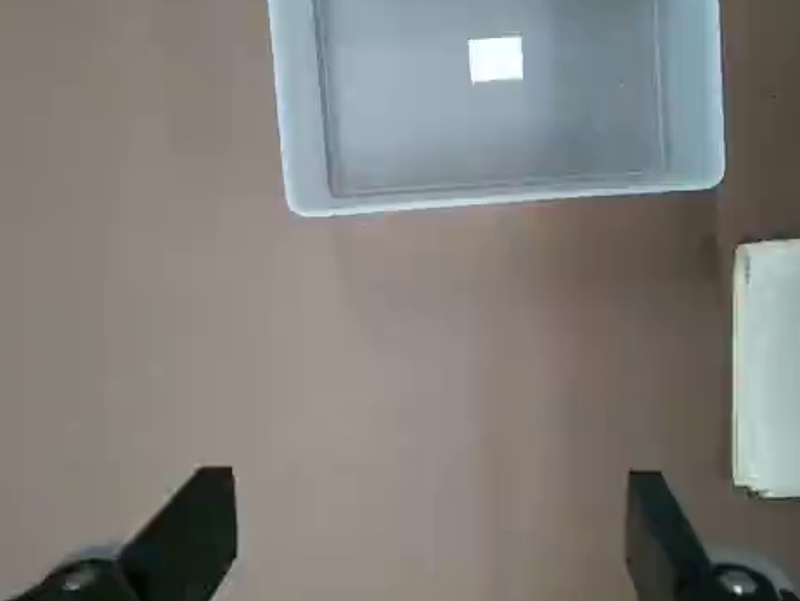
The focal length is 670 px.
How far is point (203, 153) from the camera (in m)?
0.585
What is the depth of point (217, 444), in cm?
61.2
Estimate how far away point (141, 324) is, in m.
0.600
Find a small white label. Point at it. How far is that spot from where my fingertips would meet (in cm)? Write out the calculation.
Where the fingertips would meet: pixel (435, 480), depth ≈ 15.6 cm
Small white label: pixel (492, 58), depth ≈ 57.9 cm
Ahead = object depth − fingertip depth = 57.9 − 15.6 = 42.3 cm
Right of the fingertips ≈ 2.7 cm
Down from the fingertips ≈ -22.7 cm
Straight-line distance = √(ahead² + right² + down²) = √(42.3² + 2.7² + (-22.7)²) = 48.1 cm
